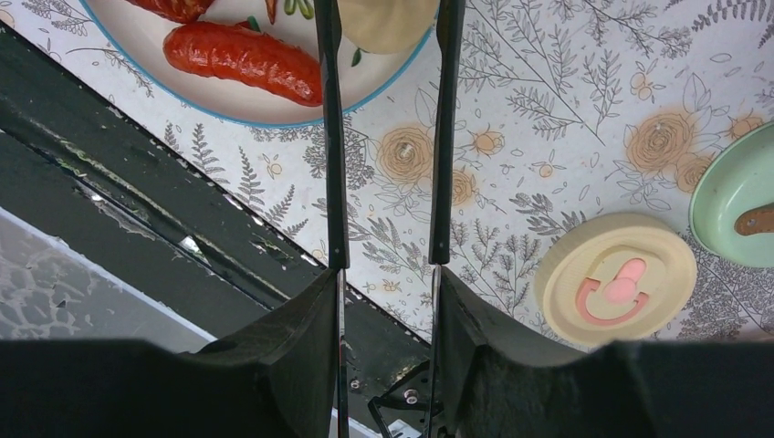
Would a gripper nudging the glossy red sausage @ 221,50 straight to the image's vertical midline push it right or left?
right
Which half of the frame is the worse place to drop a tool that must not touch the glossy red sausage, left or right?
left
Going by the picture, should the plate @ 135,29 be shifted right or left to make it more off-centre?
left
